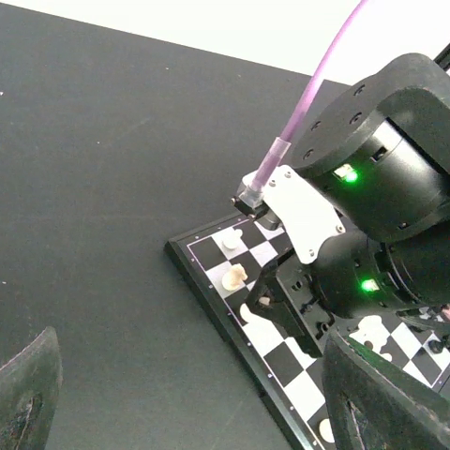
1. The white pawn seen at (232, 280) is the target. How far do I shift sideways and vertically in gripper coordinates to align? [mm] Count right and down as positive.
(+36, +130)
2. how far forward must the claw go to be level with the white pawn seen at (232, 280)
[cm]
22.9
